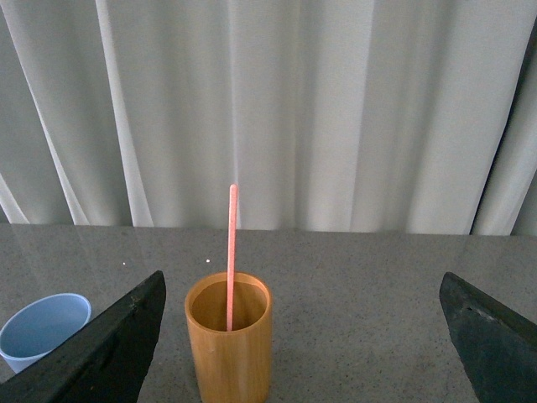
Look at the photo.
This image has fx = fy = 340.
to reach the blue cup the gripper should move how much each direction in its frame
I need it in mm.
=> 249 mm to the left, 221 mm down, 162 mm forward
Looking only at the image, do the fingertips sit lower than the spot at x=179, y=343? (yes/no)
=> no
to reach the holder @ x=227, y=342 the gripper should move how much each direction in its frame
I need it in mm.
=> 43 mm to the left, 174 mm down, 112 mm forward
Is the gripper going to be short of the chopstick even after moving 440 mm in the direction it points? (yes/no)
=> no
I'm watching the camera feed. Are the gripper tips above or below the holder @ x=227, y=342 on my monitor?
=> above
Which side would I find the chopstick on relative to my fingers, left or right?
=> left
